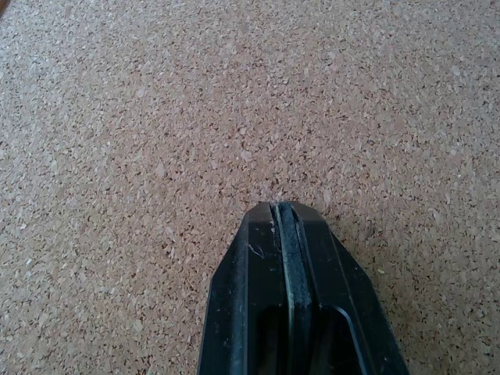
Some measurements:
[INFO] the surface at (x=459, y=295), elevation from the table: 0 in
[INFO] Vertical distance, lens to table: 4 in
